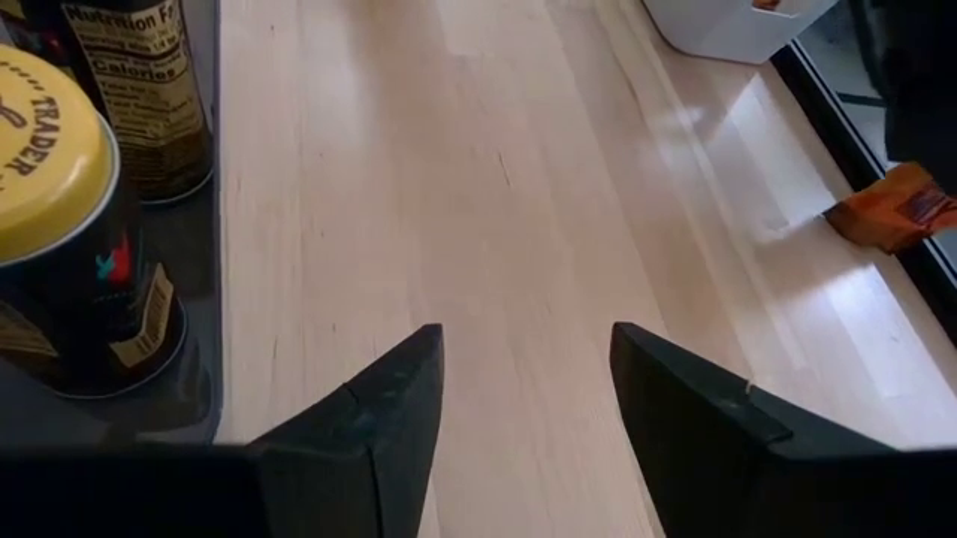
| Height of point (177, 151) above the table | 4 centimetres |
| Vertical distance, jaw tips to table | 11 centimetres |
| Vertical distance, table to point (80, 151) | 11 centimetres |
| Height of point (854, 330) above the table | 0 centimetres |
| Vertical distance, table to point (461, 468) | 0 centimetres |
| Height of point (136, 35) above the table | 9 centimetres |
